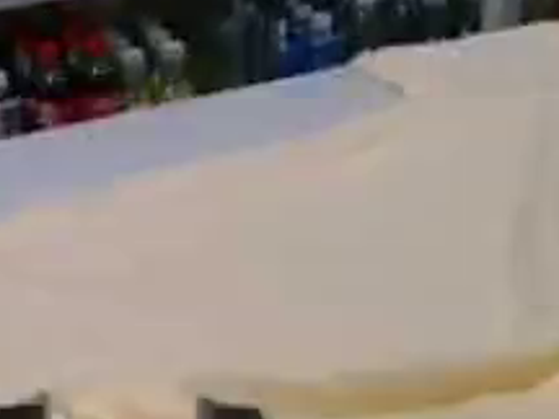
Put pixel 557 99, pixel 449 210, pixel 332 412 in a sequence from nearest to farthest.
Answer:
pixel 332 412, pixel 449 210, pixel 557 99

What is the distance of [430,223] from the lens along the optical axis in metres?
0.43

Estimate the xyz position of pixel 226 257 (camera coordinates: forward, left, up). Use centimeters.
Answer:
(40.5, 2.6, -2.2)

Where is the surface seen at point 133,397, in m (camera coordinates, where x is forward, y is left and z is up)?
(0.312, 0.054, -0.069)

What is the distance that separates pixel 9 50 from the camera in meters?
1.35

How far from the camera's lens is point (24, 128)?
1.31m

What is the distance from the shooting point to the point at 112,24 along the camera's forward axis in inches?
57.86

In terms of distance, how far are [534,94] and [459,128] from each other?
73mm

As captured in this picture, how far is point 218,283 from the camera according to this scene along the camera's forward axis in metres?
0.38

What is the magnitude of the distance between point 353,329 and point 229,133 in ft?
0.67

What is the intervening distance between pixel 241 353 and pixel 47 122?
104.4 cm

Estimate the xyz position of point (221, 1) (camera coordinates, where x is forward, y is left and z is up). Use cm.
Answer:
(132.3, 9.2, 31.8)

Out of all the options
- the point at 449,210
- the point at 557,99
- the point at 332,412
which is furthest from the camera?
the point at 557,99

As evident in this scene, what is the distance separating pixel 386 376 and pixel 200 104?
11.20 inches

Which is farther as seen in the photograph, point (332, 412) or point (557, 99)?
point (557, 99)

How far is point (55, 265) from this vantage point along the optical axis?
39.3 centimetres

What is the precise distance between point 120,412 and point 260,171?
8.08 inches

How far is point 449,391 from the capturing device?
32.9 centimetres

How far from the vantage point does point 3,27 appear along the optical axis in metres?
1.38

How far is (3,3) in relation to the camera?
3.929 feet

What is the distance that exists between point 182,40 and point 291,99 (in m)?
0.93
